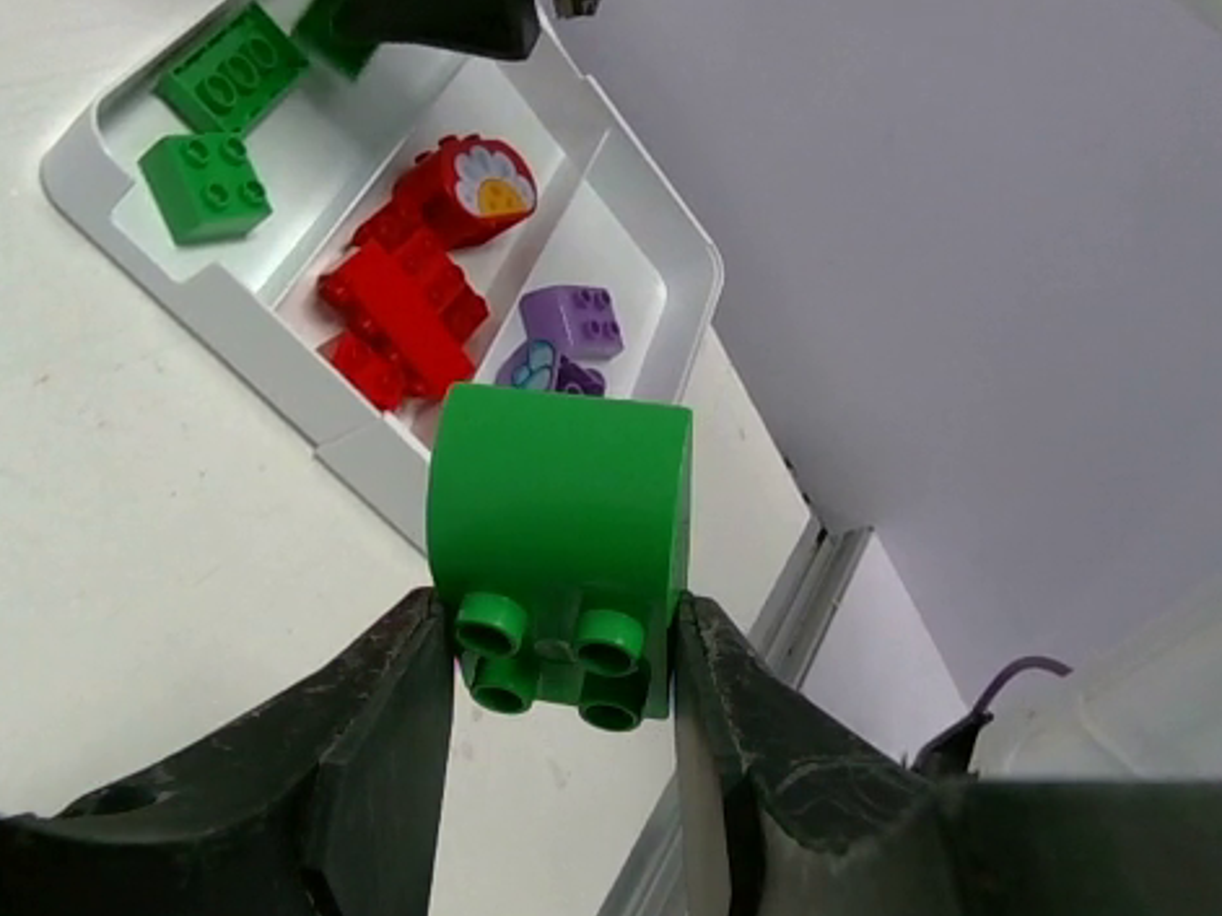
To grab the purple lego at (572, 317) from the side while staying clear of the small square green lego at (201, 180), approach from its right or left side, camera's view? right
Which sits closer to the frame's left border: the purple lego at (572, 317) or the small square green lego at (201, 180)? the small square green lego
